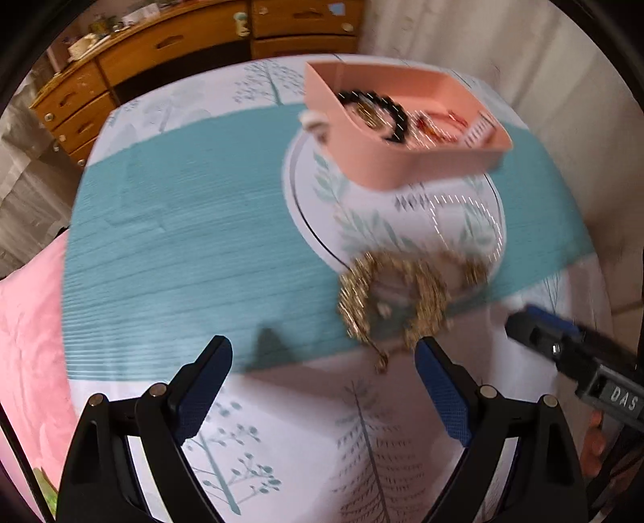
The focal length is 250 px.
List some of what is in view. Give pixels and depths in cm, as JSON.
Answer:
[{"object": "printed cloth", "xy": [169, 225], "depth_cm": 15.8}]

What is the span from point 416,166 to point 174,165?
0.198 m

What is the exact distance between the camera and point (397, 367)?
14.1 cm

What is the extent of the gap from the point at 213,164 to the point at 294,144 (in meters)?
0.070

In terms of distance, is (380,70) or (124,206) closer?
(124,206)

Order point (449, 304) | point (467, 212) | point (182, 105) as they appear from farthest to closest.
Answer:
point (182, 105) > point (467, 212) > point (449, 304)

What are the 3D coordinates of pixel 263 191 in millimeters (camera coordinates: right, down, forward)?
(-42, -59, 171)

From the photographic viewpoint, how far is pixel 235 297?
14.7cm

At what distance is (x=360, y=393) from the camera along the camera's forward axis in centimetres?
13.5

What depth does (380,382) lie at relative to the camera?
138mm

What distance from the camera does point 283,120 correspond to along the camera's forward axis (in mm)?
196

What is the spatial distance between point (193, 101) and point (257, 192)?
0.172 metres

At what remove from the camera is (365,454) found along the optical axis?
12.3cm

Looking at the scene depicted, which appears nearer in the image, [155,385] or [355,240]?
[155,385]

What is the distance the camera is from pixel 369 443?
12.5 cm

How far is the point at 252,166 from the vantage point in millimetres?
178

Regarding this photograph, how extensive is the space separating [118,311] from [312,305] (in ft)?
0.475

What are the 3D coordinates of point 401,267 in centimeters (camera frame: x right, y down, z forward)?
(5.2, -0.3, 15.5)
